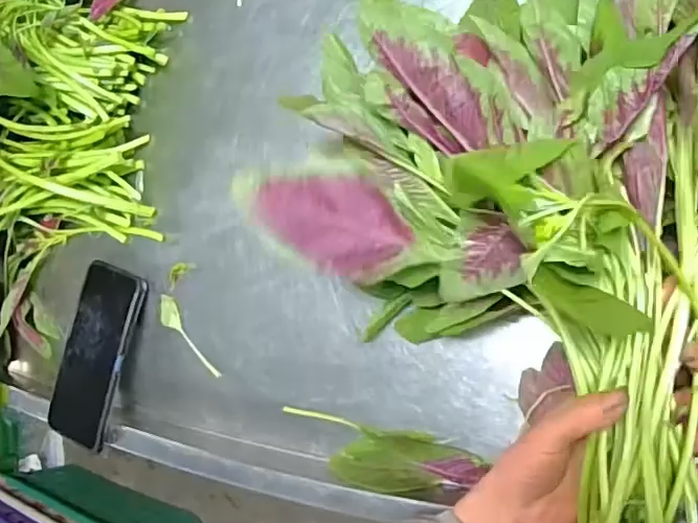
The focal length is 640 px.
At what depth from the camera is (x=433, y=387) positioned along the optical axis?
0.461 metres

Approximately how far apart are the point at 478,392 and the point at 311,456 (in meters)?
0.146

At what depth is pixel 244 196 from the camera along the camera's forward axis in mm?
362

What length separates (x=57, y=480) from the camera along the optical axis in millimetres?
1531

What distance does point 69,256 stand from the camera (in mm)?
628

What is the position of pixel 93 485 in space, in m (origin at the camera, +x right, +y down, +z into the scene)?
(-0.706, 0.561, 1.531)

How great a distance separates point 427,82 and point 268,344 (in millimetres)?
259

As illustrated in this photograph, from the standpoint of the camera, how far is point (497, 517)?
0.335 meters

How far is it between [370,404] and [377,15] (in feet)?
0.924

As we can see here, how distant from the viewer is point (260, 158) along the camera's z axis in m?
0.528

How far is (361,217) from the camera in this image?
361mm

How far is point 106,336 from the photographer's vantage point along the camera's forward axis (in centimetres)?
56.1

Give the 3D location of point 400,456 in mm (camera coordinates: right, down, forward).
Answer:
(34, 143, 458)

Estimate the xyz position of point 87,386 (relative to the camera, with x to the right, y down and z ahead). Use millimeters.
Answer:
(-249, 110, 555)

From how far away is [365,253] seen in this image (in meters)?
0.361
